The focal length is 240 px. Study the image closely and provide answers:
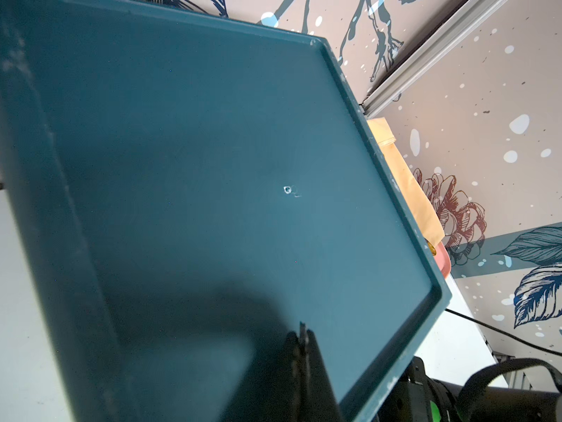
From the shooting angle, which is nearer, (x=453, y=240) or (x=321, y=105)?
(x=321, y=105)

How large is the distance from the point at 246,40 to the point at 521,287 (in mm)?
751

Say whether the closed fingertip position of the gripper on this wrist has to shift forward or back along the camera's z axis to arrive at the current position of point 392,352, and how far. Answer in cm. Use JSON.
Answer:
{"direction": "forward", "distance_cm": 2.5}

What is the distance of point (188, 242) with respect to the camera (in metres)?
0.09

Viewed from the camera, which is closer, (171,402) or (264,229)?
(171,402)

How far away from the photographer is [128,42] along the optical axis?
0.11m

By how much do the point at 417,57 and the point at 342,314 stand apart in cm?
61.9

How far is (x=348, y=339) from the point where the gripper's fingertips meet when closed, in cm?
3.1

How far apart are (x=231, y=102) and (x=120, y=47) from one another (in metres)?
0.05

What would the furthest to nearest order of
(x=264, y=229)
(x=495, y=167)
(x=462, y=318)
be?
(x=462, y=318), (x=495, y=167), (x=264, y=229)

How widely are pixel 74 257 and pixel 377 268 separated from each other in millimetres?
134

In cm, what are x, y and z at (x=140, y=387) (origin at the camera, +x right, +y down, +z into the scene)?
(-4.0, 4.8, 7.3)

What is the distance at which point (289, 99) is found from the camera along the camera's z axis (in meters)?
0.14

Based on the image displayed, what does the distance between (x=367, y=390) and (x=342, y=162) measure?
0.12 metres

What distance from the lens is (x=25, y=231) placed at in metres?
0.07

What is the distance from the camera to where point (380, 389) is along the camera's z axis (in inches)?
4.17

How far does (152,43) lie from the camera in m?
0.11

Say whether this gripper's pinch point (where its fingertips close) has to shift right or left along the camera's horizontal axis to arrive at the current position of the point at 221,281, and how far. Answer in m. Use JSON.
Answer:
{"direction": "left", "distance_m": 0.030}

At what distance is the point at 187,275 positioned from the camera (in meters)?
0.09

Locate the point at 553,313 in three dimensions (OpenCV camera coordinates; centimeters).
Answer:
(61.4, 21.7, 49.0)

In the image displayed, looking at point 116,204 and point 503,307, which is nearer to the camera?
point 116,204

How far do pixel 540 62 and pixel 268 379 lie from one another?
2.102 feet

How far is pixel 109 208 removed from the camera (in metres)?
0.08

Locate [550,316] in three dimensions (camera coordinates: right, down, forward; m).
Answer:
(0.614, 0.224, 0.496)

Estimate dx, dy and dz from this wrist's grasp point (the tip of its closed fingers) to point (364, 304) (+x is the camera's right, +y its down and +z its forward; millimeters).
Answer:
(37, -3, 27)

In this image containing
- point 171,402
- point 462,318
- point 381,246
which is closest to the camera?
point 171,402

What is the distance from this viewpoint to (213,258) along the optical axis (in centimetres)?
9.4
